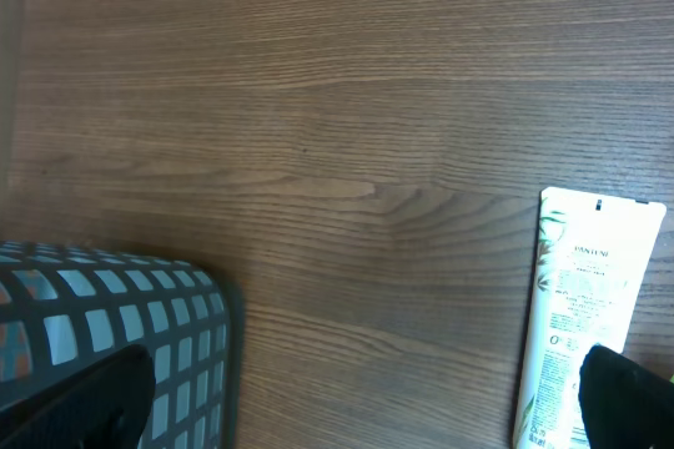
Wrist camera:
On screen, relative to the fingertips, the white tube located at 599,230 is higher.
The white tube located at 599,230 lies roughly 9.8 inches from the fingertips.
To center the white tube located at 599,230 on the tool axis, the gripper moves 6.5 inches to the right and 2.1 inches down.
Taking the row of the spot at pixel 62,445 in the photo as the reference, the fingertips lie above it.
